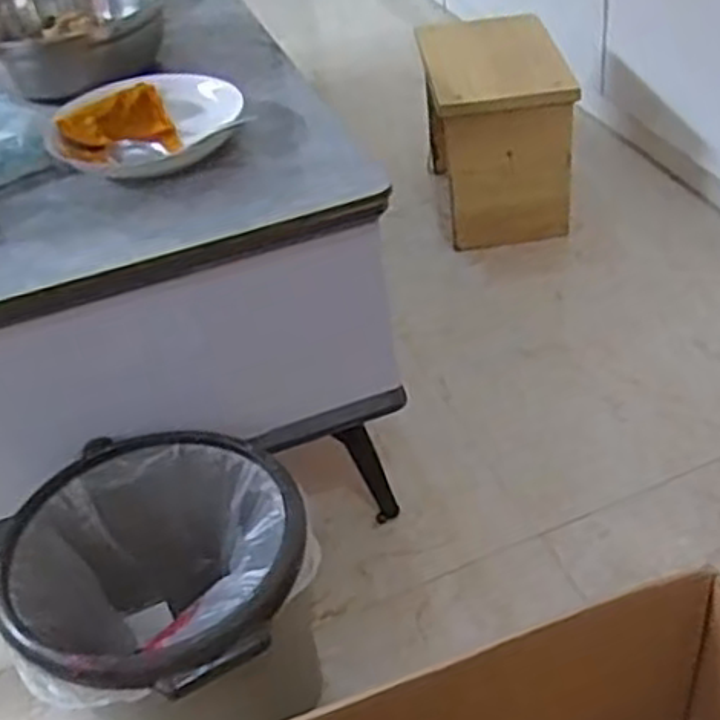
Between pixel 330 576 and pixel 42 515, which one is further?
pixel 330 576

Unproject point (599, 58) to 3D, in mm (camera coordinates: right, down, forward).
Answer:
(458, -572, 1757)

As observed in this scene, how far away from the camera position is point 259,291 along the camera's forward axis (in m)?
1.084

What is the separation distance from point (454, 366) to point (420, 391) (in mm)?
61

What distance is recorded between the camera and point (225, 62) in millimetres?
1096

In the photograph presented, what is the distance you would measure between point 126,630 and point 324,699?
0.239 metres

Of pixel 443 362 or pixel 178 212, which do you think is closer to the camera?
pixel 178 212

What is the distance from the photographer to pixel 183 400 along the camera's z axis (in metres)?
1.096

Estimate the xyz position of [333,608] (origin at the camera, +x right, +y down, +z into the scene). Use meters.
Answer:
(-0.032, 0.295, 1.072)

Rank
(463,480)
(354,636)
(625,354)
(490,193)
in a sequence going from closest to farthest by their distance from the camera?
(354,636), (463,480), (625,354), (490,193)

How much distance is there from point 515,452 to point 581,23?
97.8 cm

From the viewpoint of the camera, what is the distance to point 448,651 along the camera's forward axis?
3.318ft

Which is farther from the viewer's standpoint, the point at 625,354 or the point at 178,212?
the point at 625,354

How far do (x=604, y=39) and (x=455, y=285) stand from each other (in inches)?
21.96

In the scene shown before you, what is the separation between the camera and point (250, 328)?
109.6 centimetres

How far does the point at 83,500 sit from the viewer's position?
0.888 meters

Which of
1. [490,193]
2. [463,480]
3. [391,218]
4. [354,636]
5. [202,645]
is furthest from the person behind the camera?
[391,218]

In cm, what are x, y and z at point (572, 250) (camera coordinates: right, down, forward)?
(36.3, -18.7, 155.5)

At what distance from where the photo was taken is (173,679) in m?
0.733

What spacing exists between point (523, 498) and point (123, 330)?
522 mm

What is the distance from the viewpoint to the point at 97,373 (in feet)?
3.435

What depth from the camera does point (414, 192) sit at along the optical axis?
1744 mm

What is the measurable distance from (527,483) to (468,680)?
0.320 meters
